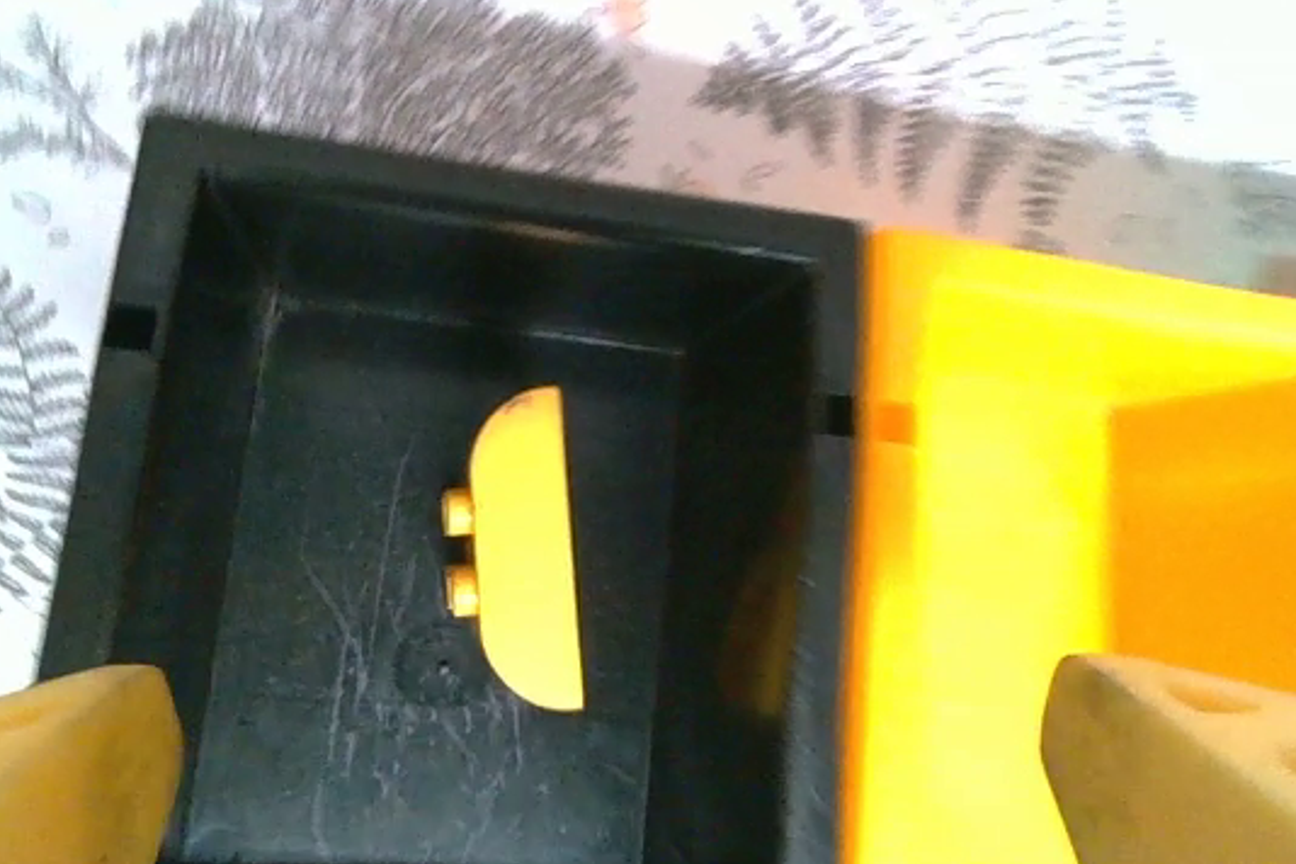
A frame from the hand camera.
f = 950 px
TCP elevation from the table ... 5 in.
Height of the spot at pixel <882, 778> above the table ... 3 in.
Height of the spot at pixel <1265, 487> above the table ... 2 in.
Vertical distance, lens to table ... 9 in.
